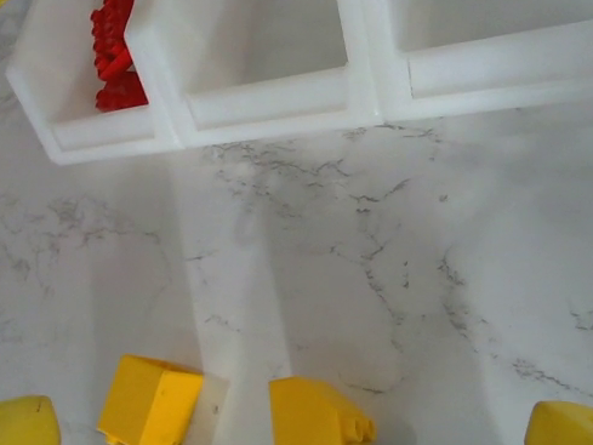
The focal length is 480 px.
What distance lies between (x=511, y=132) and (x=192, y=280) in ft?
0.609

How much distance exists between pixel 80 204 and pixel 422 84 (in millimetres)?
264

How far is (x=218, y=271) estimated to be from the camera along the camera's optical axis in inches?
10.70

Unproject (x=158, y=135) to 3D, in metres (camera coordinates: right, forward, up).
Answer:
(-0.082, 0.283, 0.052)

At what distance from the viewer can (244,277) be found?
0.262 meters

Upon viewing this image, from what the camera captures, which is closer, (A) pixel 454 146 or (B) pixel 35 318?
(A) pixel 454 146

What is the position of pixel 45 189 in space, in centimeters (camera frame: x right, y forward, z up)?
(-20.3, 38.2, 2.6)

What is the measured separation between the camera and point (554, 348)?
0.601ft

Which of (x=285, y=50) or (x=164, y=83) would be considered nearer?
(x=164, y=83)

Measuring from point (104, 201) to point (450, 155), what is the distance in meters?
0.239

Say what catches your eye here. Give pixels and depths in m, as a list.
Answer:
- yellow brick [317,420]: 0.184 m

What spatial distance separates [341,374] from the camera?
0.218 metres

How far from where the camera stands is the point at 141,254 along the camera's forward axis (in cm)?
30.6

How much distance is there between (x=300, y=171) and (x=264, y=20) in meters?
0.121

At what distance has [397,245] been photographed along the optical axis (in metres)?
0.228

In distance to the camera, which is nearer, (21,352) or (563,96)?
(563,96)

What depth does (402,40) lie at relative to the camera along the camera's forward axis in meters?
0.206

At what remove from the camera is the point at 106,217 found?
1.097 feet
